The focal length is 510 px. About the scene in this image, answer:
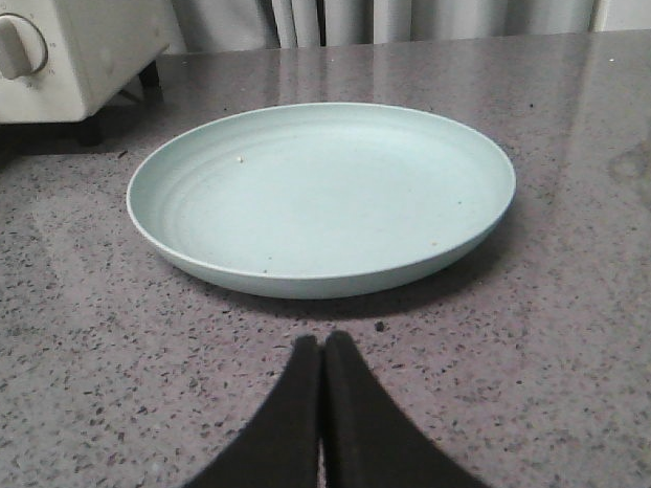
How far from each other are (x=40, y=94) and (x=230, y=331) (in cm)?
23.9

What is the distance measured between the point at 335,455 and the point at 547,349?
14.3 centimetres

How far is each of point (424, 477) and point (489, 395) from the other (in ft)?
0.420

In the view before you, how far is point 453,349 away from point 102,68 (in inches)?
12.43

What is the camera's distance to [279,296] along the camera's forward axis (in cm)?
21.3

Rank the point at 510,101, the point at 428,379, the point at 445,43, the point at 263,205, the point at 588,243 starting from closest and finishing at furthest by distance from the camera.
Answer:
the point at 428,379 → the point at 588,243 → the point at 263,205 → the point at 510,101 → the point at 445,43

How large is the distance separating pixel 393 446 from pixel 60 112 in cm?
35.6

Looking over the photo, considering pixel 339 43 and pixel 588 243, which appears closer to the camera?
pixel 588 243

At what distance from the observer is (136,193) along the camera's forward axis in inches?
10.49

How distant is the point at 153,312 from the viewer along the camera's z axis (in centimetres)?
22.5

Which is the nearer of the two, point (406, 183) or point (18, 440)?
point (18, 440)

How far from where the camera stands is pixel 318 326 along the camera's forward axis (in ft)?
0.702

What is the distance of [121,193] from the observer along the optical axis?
1.050ft

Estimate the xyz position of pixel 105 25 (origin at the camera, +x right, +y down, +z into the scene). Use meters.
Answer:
(-0.160, -0.159, 0.374)

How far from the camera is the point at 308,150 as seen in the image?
13.78 inches

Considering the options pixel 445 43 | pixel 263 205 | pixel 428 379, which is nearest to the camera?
pixel 428 379

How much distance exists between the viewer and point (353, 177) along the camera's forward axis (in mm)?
315

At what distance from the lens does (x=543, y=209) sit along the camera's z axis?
283 mm

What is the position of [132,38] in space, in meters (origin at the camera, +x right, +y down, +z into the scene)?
(-0.158, -0.168, 0.420)

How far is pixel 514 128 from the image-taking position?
38.3cm

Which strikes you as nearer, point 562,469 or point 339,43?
point 562,469

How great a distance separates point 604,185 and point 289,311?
0.681ft

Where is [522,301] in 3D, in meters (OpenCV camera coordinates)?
(0.085, 0.024, 0.221)
